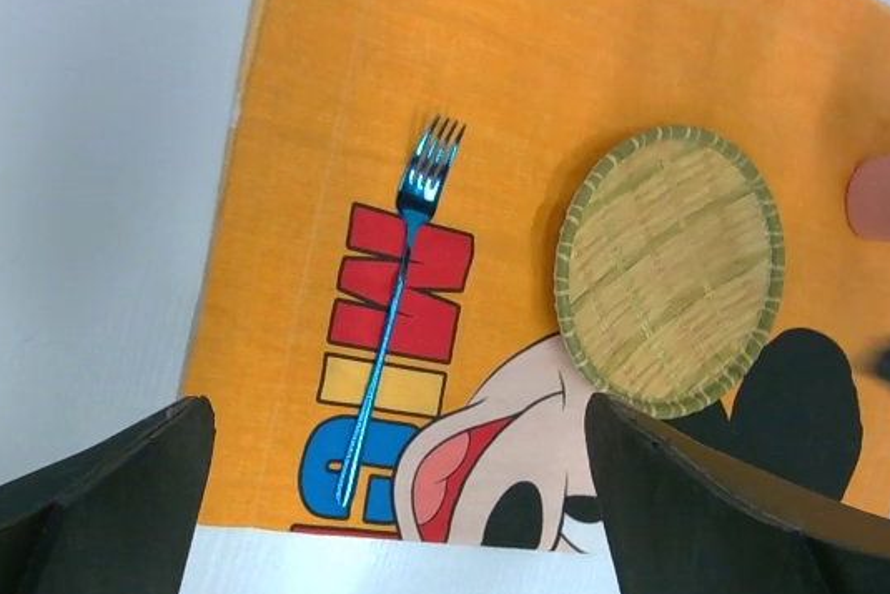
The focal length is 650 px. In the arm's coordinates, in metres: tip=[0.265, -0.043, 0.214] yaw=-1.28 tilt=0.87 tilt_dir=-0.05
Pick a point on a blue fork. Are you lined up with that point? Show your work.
Blue fork: at (423, 180)
Going straight down, the gripper lands at: (257, 342)
Gap right in the picture ~ 0.089 m
Gap up in the picture ~ 0.085 m
Picture right, in the arm's axes = (cos(yaw), sin(yaw)) = (cos(-1.28), sin(-1.28)) = (0.287, -0.958)
Picture up, in the arm's axes = (-sin(yaw), cos(yaw)) = (0.958, 0.287)
Move = gap right * picture right + gap up * picture up = 0.089 * (0.287, -0.958) + 0.085 * (0.958, 0.287) = (0.107, -0.061) m
Target = tip + move = (0.265, -0.043) + (0.107, -0.061) = (0.372, -0.104) m
Length of the move = sqrt(0.107**2 + (-0.061)**2) = 0.123 m
Lined up (within 0.02 m)? 0.123 >= 0.02, so no
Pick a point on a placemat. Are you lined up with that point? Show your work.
Placemat: at (563, 39)
Going straight down, the gripper lands at: (257, 342)
Gap right in the picture ~ 0.175 m
Gap up in the picture ~ 0.170 m
Picture right, in the arm's axes = (cos(yaw), sin(yaw)) = (cos(-1.28), sin(-1.28)) = (0.287, -0.958)
Picture up, in the arm's axes = (-sin(yaw), cos(yaw)) = (0.958, 0.287)
Move = gap right * picture right + gap up * picture up = 0.175 * (0.287, -0.958) + 0.170 * (0.958, 0.287) = (0.213, -0.119) m
Target = tip + move = (0.265, -0.043) + (0.213, -0.119) = (0.478, -0.162) m
Length of the move = sqrt(0.213**2 + (-0.119)**2) = 0.244 m
Lined up (within 0.02 m)? 0.244 >= 0.02, so no
